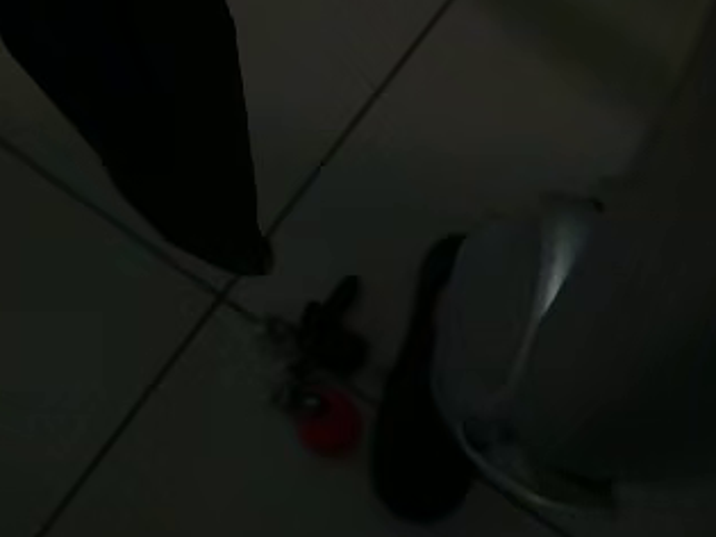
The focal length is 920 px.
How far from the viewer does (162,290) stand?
61.0 centimetres

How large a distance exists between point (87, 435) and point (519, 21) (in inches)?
15.92

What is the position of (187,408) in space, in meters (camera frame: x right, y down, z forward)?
(-0.111, 0.093, 0.618)

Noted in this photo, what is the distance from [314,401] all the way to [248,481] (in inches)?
2.71

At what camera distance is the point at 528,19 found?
65.7 cm

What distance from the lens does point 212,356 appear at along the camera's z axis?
0.620 m

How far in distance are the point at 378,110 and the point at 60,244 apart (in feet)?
0.751

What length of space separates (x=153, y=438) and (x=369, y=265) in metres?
0.183

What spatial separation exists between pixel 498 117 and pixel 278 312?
20.4 centimetres

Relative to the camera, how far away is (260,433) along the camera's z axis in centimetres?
61.2

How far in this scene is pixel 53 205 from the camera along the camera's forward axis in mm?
633

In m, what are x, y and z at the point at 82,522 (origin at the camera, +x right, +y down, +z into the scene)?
(-0.180, 0.168, 0.620)

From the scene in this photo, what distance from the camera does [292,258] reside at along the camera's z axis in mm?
636

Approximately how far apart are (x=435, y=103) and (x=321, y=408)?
22.4cm

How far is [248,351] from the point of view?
2.031 feet

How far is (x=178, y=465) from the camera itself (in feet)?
2.018

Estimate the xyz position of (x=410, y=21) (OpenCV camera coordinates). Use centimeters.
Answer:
(3.8, -17.2, 65.8)

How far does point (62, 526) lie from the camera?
0.621m
